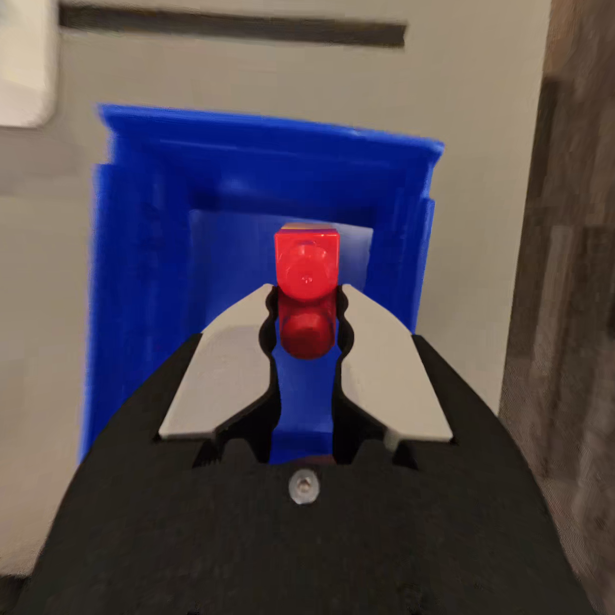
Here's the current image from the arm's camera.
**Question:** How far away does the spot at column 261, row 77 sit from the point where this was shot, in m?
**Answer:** Roughly 0.251 m.

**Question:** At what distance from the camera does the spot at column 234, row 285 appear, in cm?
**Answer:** Roughly 26.6 cm.

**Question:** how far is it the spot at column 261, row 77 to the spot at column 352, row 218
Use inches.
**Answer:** Roughly 6.4 in.

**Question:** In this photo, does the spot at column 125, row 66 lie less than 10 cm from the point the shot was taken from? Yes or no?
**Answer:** No.

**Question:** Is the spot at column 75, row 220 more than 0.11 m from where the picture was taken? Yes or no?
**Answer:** Yes.

